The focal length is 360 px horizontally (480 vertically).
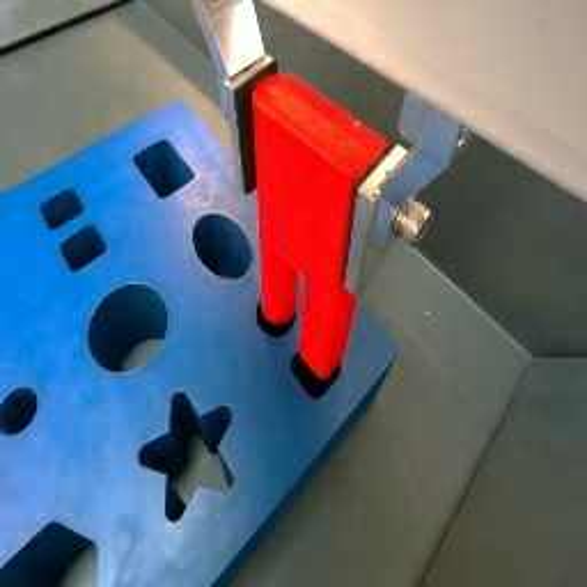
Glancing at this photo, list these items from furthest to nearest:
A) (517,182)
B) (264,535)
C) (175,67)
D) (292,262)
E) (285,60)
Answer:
(175,67) → (285,60) → (517,182) → (264,535) → (292,262)

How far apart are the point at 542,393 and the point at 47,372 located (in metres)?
0.296

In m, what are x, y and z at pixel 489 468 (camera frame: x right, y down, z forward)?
(0.123, 0.080, 0.215)

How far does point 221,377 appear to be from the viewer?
0.624 feet

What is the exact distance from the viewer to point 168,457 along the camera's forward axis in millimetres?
192

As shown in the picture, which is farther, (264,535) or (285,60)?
(285,60)

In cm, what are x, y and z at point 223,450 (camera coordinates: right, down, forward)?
(-3.1, 5.8, 17.4)

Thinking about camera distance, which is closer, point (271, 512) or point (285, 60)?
point (271, 512)

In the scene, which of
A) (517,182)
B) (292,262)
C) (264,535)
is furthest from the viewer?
(517,182)

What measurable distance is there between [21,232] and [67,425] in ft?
0.358

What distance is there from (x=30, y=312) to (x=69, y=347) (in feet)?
0.102

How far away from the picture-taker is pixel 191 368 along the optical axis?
19.1cm

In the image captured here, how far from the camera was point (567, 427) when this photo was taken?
0.205 m

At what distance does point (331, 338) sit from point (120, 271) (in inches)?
5.29

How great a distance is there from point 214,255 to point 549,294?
237 mm

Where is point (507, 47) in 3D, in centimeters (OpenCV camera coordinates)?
(3.9, -3.2, 6.2)

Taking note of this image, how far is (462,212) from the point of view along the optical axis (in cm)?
26.9

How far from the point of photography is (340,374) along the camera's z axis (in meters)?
0.196

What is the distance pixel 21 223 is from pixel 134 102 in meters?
0.186

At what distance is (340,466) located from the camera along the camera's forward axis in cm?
22.3

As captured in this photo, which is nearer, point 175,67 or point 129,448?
point 129,448

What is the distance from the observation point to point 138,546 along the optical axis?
15.4 cm

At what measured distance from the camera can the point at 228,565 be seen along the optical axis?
155 millimetres
